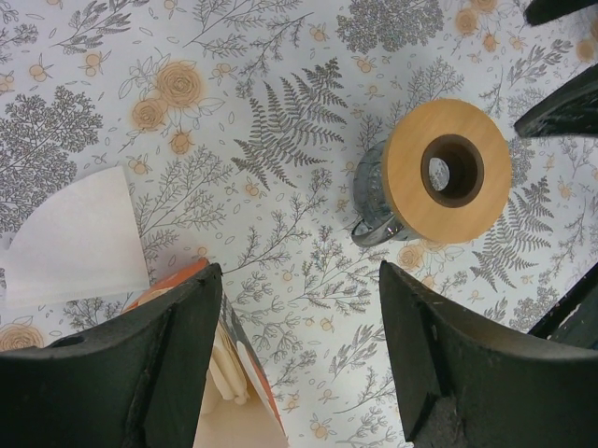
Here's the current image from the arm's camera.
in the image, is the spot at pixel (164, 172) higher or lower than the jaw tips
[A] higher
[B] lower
[A]
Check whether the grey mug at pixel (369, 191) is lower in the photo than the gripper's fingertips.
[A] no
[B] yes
[A]
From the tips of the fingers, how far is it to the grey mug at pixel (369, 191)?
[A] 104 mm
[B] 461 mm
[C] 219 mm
[C]
